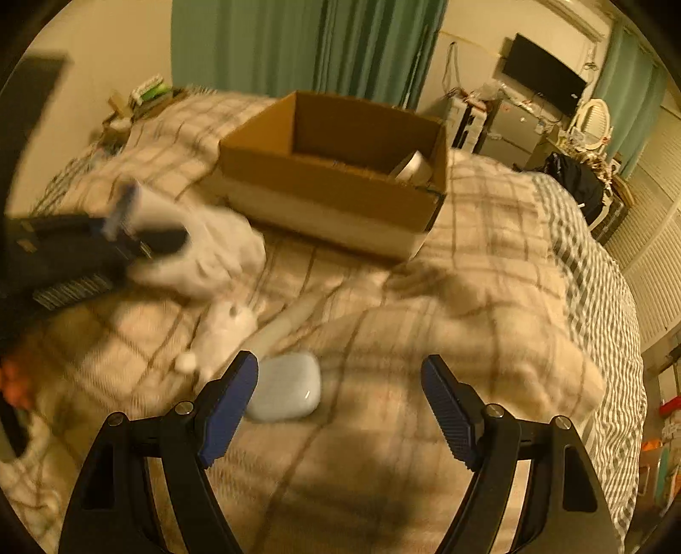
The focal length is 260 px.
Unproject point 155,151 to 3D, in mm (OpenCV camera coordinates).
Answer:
(-260, -189, 265)

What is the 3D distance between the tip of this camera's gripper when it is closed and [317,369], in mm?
38

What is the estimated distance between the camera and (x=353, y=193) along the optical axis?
21.2cm

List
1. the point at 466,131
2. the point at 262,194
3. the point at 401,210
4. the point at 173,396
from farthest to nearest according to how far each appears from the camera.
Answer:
the point at 466,131 → the point at 262,194 → the point at 401,210 → the point at 173,396

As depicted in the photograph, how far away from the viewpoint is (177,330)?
0.173 metres

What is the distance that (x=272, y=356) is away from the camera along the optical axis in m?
0.186

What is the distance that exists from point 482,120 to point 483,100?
1.037ft

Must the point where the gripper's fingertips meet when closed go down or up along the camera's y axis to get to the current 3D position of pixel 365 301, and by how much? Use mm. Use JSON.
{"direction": "up", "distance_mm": 23}

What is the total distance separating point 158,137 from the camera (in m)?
0.281

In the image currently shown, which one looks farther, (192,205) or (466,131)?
(466,131)

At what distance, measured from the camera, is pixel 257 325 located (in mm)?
201

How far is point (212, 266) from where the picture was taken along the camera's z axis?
164mm

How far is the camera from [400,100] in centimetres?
178.9

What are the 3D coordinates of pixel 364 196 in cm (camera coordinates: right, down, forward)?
(2.1, -7.5, 21.2)

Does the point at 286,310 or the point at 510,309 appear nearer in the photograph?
the point at 510,309

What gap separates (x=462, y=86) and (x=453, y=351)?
230.3 centimetres

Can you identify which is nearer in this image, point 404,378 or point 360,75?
point 404,378

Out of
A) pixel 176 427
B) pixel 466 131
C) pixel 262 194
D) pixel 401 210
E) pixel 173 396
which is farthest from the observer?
pixel 466 131

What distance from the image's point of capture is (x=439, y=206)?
0.669 ft

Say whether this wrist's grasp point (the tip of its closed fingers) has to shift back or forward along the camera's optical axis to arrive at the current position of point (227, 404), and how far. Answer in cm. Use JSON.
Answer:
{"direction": "back", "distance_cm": 5.1}

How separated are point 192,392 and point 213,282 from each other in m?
0.077

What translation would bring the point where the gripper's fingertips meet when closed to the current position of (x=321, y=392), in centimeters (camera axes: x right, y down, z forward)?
(-1.2, 2.9, 2.4)

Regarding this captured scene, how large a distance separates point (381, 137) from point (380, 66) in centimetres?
202.4

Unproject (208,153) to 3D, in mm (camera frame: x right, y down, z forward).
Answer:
(-176, -176, 286)

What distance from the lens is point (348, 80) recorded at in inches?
68.87

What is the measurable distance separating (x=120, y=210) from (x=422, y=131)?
13.93 inches

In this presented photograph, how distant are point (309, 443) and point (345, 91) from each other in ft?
8.130
